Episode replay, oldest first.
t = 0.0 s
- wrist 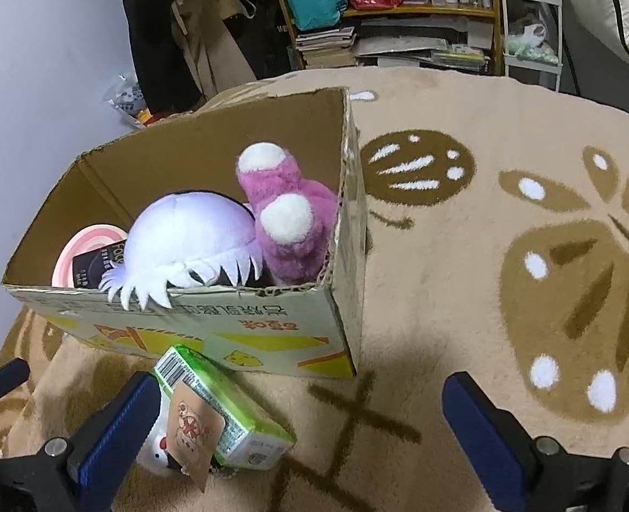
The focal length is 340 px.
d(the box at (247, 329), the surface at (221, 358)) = 6.3 cm
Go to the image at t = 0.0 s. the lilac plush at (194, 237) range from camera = 13.0 cm
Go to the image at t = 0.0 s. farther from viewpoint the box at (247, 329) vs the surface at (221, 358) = the surface at (221, 358)
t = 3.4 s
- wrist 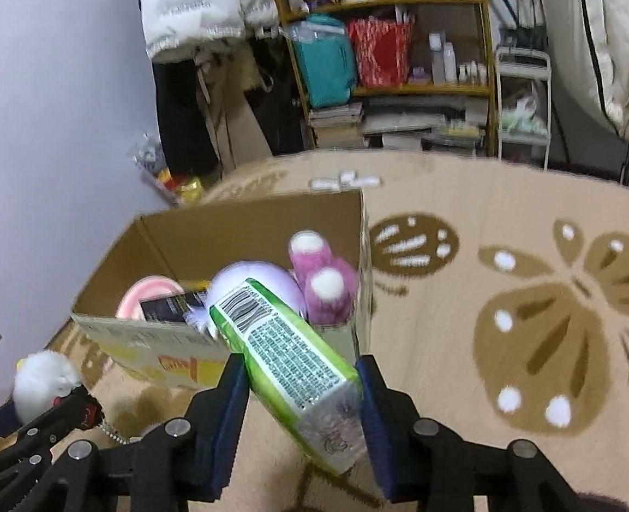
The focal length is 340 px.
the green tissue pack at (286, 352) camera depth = 10.6 cm
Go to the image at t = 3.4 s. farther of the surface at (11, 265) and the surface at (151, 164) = the surface at (151, 164)
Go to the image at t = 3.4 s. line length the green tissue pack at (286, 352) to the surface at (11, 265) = 118.4 cm
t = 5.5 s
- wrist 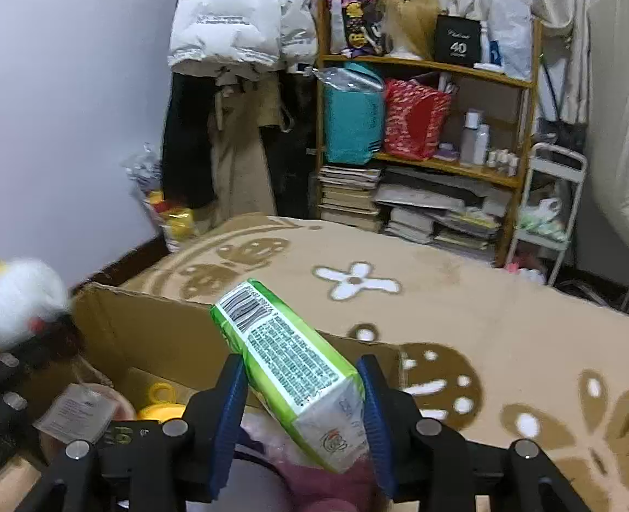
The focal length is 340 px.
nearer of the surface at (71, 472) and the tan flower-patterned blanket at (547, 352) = the surface at (71, 472)
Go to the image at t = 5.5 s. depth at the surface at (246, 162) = 110.8 cm
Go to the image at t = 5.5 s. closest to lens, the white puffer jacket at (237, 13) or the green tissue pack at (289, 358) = the green tissue pack
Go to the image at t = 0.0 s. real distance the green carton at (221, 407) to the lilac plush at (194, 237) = 8.1 cm
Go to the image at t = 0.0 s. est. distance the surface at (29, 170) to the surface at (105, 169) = 92.4 cm
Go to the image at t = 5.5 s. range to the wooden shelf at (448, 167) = 99.4 cm
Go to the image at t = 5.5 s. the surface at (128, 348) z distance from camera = 26.8 cm
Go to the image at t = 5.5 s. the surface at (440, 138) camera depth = 111.7 cm
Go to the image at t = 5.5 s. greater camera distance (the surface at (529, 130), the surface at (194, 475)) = the surface at (529, 130)
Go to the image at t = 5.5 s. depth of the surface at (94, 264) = 105.8 cm
